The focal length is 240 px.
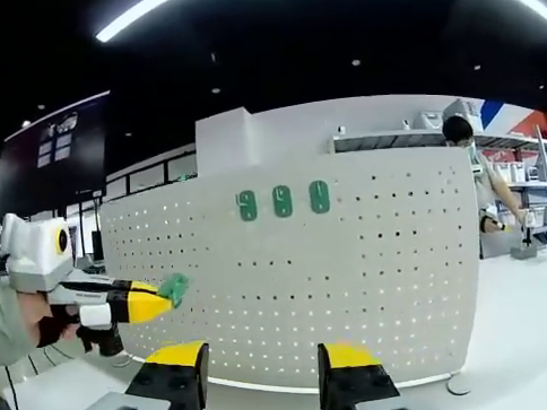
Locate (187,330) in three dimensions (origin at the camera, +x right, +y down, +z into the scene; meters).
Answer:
(-0.153, 0.222, 0.365)

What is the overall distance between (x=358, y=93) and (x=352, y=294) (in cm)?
302.8

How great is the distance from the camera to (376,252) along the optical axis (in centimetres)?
29.7

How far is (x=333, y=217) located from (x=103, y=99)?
75.5 centimetres

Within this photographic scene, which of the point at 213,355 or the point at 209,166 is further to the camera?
the point at 209,166

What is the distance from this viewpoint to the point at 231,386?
0.331 meters

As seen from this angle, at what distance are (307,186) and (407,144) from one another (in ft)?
8.769

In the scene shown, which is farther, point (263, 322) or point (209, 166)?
point (209, 166)

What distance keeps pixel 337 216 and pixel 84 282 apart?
0.318m

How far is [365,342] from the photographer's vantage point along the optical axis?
0.953ft

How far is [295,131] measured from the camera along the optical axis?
114.34 inches

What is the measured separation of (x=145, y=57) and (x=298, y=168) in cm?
256.4

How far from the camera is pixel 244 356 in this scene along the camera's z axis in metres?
0.335

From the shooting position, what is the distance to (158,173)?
4.021m

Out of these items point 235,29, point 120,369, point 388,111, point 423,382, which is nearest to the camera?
point 423,382

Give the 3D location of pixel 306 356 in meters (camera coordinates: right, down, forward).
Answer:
(0.055, 0.228, 0.310)

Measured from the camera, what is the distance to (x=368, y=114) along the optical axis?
2664mm

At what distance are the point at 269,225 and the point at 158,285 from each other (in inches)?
9.44

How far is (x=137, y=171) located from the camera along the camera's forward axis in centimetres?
415.9

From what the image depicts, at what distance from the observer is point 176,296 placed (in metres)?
0.209

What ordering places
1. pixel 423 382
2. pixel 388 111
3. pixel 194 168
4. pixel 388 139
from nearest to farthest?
pixel 423 382, pixel 388 139, pixel 388 111, pixel 194 168

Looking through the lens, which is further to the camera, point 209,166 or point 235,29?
point 209,166

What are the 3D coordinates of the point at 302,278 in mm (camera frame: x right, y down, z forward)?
(41, 101, 320)
